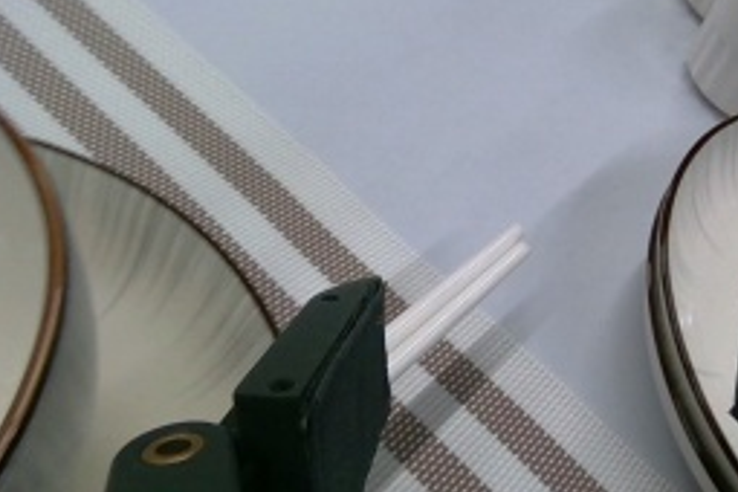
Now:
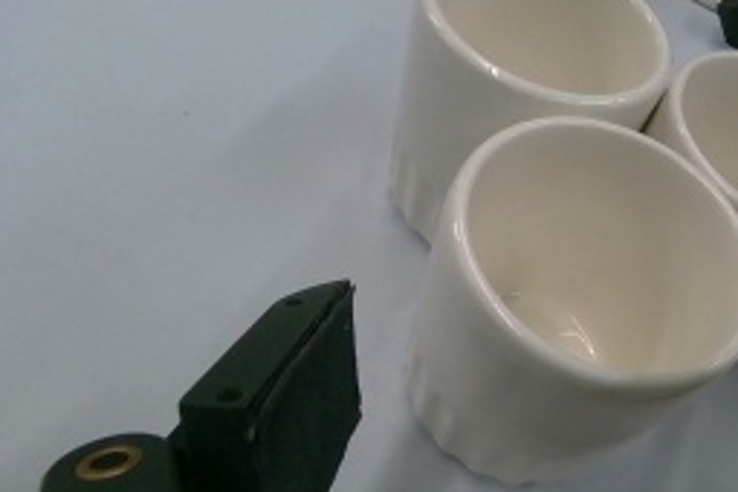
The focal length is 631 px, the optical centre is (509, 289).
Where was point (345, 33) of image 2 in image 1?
out of view
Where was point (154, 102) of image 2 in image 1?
out of view
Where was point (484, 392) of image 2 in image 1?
out of view
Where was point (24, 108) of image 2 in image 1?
out of view
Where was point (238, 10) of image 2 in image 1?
out of view
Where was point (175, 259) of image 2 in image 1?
out of view
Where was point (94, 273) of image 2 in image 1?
out of view
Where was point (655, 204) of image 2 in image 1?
out of view
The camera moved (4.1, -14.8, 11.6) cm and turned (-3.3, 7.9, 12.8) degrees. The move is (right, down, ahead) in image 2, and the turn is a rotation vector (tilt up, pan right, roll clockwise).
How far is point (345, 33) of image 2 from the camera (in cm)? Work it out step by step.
In image 1: out of view, so can't triangulate
Depth: about 23.0 cm
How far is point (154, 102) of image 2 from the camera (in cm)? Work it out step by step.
In image 1: out of view, so can't triangulate
Depth: about 18.9 cm
